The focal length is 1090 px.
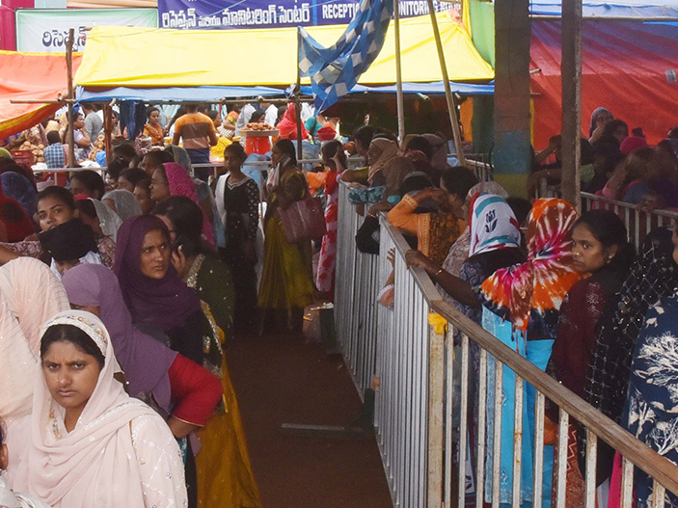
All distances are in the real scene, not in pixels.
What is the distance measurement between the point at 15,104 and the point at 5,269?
42.2 ft

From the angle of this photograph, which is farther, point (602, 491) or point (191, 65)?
point (191, 65)

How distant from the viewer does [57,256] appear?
16.2ft

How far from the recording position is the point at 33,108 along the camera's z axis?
1634 centimetres

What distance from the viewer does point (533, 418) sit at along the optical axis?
182 inches

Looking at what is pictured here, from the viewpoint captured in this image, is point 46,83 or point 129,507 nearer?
point 129,507

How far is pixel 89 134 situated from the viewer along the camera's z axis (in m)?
27.3

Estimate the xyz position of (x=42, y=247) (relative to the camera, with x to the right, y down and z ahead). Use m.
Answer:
(-1.48, -0.03, 5.37)

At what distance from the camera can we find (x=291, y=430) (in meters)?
7.35

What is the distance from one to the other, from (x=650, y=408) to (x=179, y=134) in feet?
42.1

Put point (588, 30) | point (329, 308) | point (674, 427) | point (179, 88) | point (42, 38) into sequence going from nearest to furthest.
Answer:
point (674, 427), point (329, 308), point (179, 88), point (588, 30), point (42, 38)

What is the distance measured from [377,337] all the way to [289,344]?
3.67 meters

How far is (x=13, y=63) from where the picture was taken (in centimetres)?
1761

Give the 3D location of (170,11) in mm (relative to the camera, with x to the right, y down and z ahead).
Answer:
(-2931, -4218, 18792)

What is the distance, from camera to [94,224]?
759 cm

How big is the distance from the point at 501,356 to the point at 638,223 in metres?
4.41

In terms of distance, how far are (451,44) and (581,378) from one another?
10.5 metres

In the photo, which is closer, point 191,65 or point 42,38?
point 191,65

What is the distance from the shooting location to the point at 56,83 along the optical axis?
17.3 m

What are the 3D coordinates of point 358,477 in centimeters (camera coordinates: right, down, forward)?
(12, 135, 655)

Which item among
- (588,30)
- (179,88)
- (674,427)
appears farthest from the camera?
(588,30)

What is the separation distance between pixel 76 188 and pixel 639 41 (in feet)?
33.6

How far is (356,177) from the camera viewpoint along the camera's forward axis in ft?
32.1
